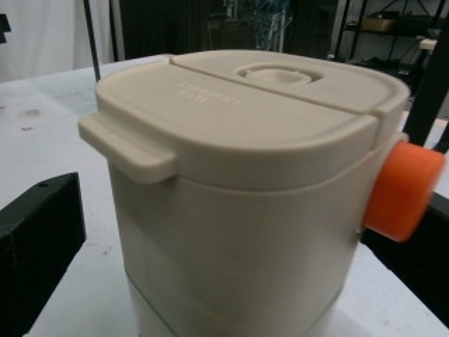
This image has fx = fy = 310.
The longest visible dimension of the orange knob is 0.017 m.
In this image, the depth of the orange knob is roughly 0.052 m.
